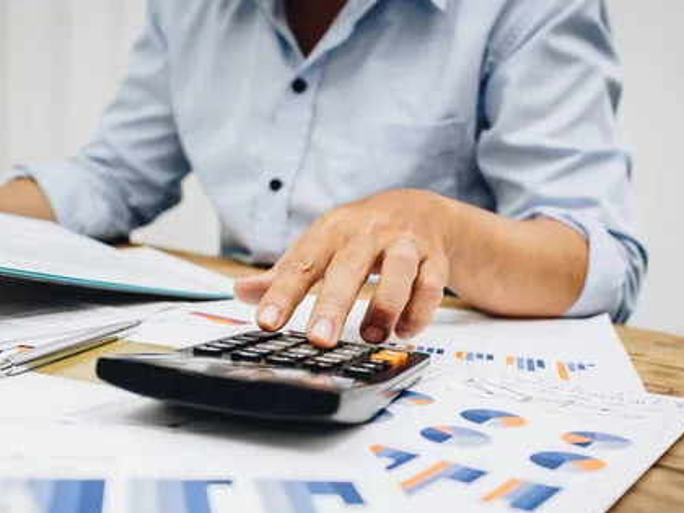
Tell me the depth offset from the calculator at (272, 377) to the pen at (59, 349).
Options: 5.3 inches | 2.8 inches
5.3 inches

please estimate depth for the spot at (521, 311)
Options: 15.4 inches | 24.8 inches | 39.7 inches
39.7 inches

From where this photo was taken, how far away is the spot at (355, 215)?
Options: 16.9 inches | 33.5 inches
33.5 inches

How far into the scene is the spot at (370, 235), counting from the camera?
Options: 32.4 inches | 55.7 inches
32.4 inches

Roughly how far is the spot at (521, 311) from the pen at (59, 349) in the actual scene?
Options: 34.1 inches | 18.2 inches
18.2 inches

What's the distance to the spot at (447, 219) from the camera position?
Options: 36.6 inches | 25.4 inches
36.6 inches

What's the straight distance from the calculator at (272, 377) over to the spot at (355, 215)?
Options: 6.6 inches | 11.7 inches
11.7 inches

